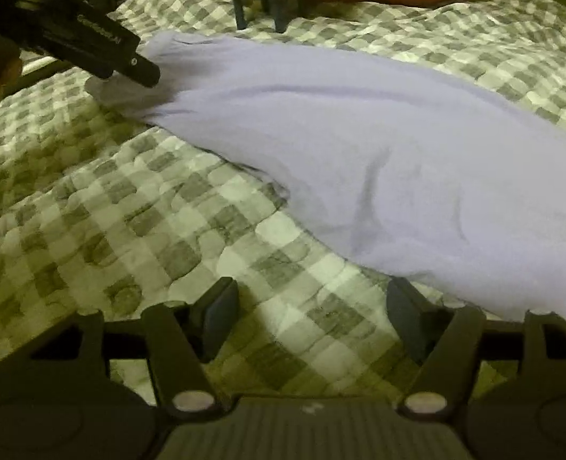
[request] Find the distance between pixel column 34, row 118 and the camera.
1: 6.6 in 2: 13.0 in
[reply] 2
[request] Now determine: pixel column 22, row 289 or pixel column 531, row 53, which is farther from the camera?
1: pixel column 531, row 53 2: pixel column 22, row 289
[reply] 1
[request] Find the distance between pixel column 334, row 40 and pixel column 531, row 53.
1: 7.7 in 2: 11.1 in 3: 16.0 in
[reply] 1
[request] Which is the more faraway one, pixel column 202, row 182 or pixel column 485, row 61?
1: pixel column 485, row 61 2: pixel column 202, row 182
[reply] 1
